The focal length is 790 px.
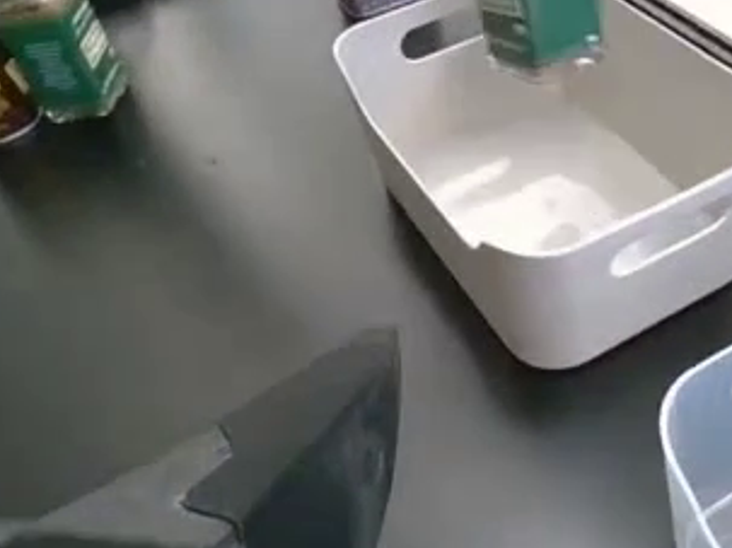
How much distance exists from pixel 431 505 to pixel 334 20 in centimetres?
39.8

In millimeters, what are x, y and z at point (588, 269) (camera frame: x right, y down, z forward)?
(83, -2, 283)

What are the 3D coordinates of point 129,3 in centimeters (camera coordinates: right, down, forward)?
(-18.8, -22.1, 67.1)

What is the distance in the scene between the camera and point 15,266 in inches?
18.06

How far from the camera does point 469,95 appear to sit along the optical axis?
0.442m

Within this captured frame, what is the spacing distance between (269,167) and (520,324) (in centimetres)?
21.5

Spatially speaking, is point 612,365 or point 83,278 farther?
point 83,278

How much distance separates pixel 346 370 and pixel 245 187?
384 millimetres

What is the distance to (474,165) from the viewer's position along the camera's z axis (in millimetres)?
428

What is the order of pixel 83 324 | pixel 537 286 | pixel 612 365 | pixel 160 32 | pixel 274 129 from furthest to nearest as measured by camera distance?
1. pixel 160 32
2. pixel 274 129
3. pixel 83 324
4. pixel 612 365
5. pixel 537 286

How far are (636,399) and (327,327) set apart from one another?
0.146m

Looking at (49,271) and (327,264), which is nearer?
(327,264)

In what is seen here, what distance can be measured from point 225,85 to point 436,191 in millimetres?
200

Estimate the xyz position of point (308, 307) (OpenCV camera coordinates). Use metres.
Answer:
(-0.025, 0.016, 0.389)

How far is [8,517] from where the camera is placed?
0.346m

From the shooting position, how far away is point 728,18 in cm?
213.5

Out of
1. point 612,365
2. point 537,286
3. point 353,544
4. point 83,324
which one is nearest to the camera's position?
point 353,544

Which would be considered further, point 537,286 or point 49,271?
point 49,271

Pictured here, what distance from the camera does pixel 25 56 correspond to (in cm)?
51.8

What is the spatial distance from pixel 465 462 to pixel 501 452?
0.048 feet

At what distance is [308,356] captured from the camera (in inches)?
14.50

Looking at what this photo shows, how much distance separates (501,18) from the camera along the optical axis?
33.8 centimetres

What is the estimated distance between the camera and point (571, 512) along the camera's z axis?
286 mm
